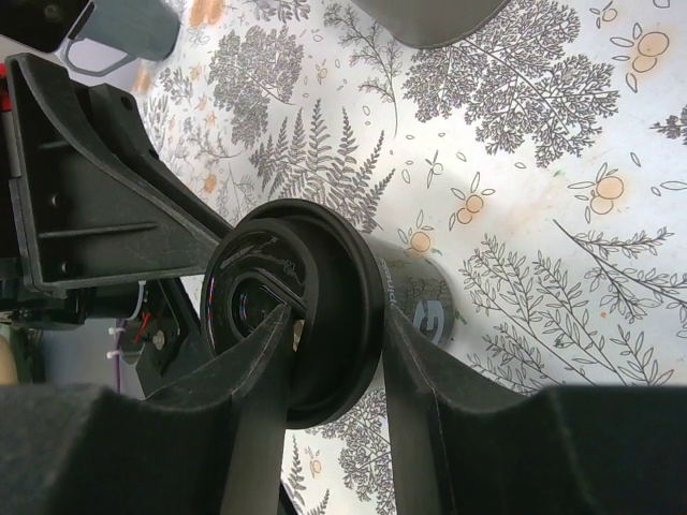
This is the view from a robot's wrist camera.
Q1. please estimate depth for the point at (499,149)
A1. That's 21.2 centimeters.

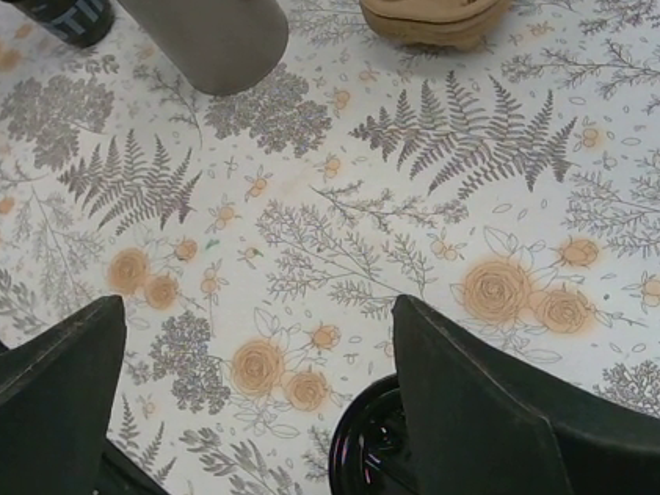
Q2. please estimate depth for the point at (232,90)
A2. That's 52.7 centimeters.

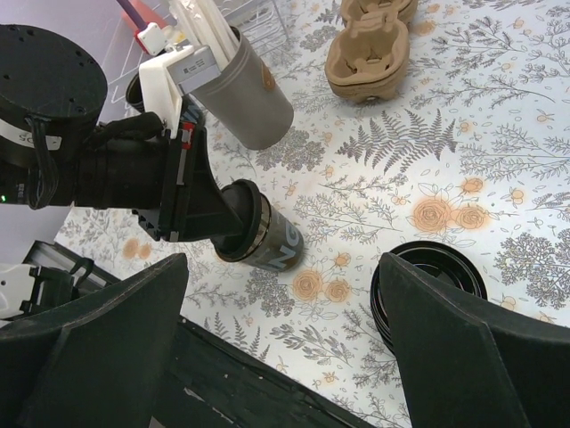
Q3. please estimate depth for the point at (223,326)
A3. That's 47.8 centimeters.

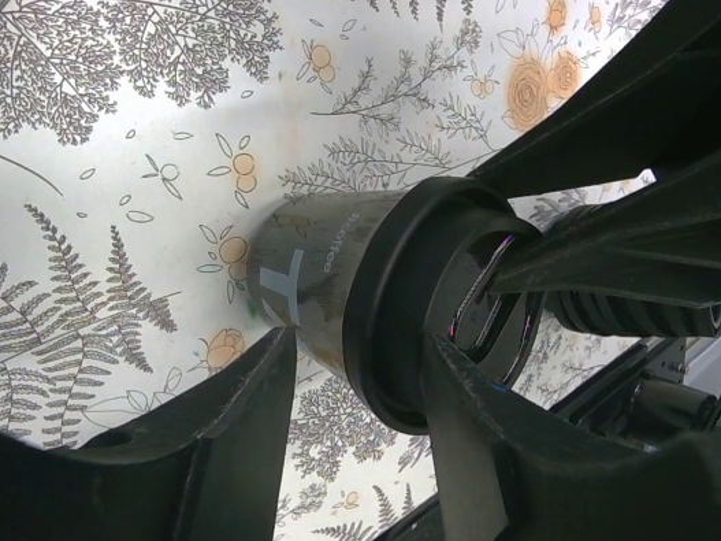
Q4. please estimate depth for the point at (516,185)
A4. That's 18.7 centimeters.

